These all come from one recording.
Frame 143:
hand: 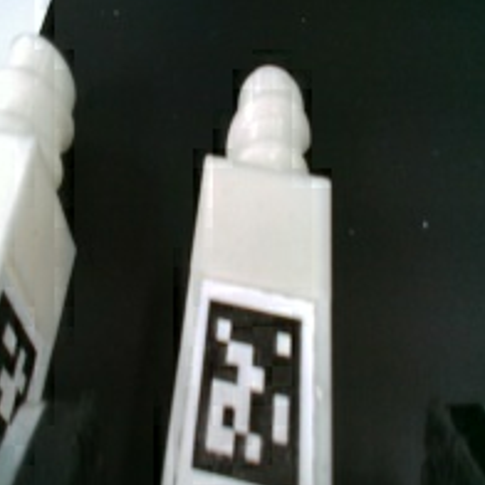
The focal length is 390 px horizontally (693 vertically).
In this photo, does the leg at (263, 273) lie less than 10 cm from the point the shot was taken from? Yes
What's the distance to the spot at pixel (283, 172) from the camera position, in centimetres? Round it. 9 cm
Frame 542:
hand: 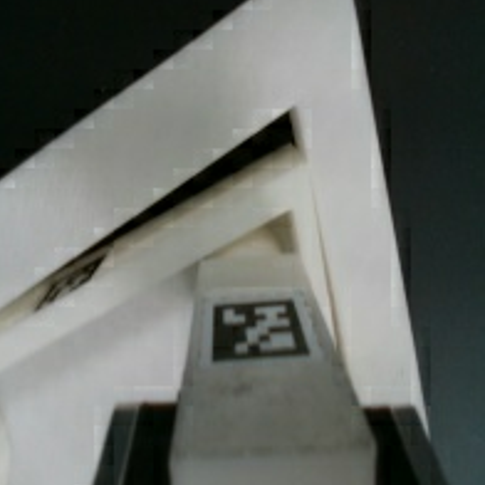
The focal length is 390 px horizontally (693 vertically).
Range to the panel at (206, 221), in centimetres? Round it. 11 cm
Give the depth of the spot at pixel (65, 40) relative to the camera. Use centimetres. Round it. 13 cm
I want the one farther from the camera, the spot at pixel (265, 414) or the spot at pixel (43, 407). The spot at pixel (43, 407)
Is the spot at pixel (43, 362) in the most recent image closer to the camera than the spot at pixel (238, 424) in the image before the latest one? No
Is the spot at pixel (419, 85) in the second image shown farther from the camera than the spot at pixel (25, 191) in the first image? Yes
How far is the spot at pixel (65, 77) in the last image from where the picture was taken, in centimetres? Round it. 13 cm
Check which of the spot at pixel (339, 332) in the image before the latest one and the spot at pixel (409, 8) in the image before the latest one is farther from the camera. The spot at pixel (409, 8) in the image before the latest one
